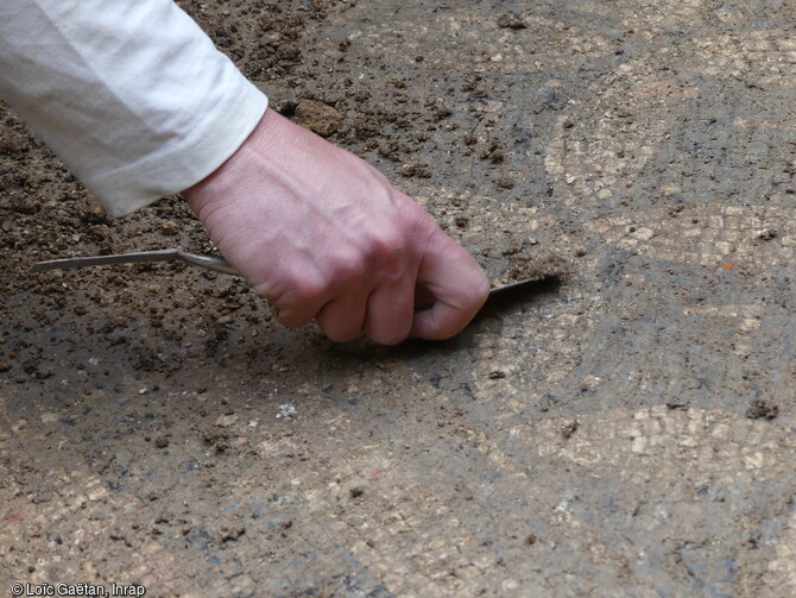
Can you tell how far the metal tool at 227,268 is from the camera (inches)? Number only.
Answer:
27.3
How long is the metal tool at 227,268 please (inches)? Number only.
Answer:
9.6
